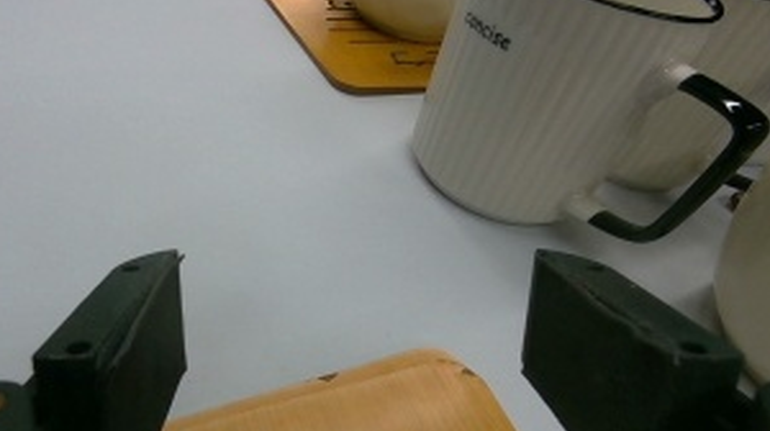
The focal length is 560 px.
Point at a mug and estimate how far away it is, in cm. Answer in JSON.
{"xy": [581, 21], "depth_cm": 17.7}
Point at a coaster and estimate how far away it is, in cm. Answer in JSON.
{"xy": [373, 62], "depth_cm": 31.9}
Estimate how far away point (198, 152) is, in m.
0.239
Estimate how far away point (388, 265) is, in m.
0.212
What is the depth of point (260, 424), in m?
0.147
